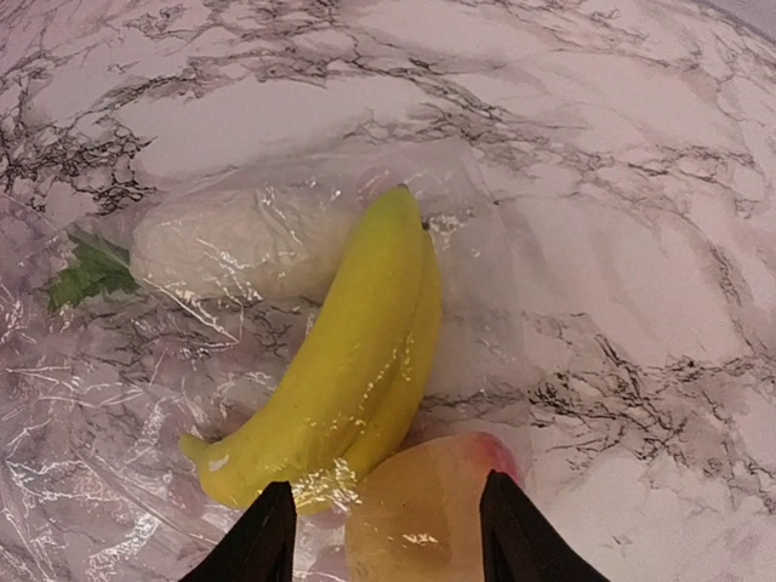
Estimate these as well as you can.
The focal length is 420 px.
Operator: If depth is the z coordinate along the optical axis, pointing away from the lens, is the depth of the banana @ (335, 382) higher than that of the green leaf?
Robot: No.
Operator: Suppose a sound pulse were emitted from the camera. Which would it hit later, the banana or the green leaf?
Robot: The green leaf.
Operator: Does a tool sliding straight from the banana to the green leaf move toward the image's right edge?
Robot: No.
Operator: If you kept only the pixel columns with index below width / 2, would the green leaf still be visible?
Robot: Yes.
